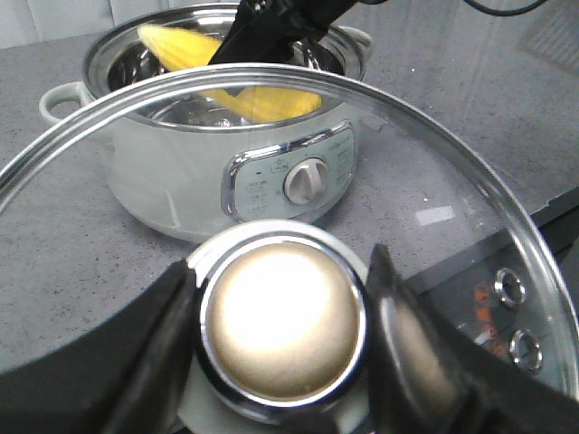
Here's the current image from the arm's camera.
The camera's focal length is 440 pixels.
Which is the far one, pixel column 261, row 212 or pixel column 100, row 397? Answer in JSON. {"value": "pixel column 261, row 212"}
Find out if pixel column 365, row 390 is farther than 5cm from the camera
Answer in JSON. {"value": true}
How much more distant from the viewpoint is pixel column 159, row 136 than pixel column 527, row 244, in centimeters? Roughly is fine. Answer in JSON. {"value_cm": 13}
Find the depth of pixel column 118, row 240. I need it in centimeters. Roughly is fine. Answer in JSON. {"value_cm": 40}
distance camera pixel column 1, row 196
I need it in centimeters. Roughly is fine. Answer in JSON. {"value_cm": 16}
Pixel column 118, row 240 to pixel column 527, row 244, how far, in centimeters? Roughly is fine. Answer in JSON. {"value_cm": 34}
